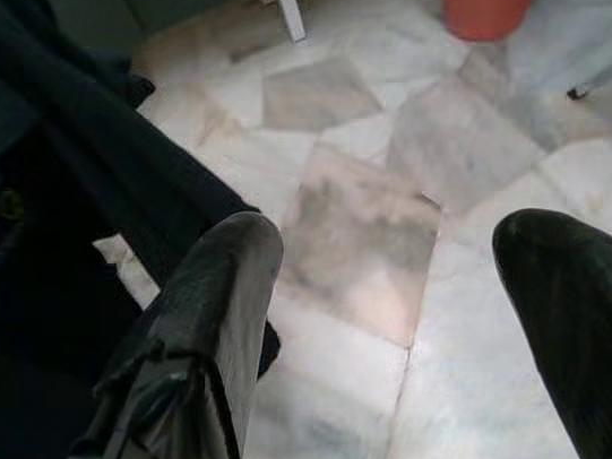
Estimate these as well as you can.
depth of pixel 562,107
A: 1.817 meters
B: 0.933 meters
B
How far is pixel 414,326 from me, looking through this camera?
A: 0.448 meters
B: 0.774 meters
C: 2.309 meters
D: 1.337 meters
B
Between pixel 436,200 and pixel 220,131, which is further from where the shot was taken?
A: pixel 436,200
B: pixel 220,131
B
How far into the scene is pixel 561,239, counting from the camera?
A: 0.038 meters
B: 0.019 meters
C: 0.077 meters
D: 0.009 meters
C
